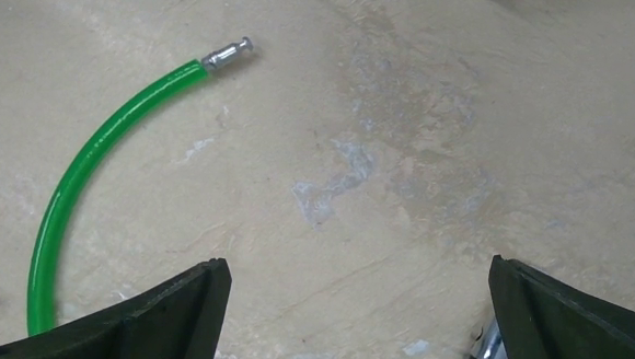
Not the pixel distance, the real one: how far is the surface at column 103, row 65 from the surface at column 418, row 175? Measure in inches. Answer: 8.4 inches
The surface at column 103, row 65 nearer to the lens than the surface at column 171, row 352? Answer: No
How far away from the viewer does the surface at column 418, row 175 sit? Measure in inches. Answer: 11.8 inches
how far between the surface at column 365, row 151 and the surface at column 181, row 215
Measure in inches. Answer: 4.8 inches
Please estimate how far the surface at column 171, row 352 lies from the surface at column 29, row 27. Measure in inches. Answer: 11.6 inches
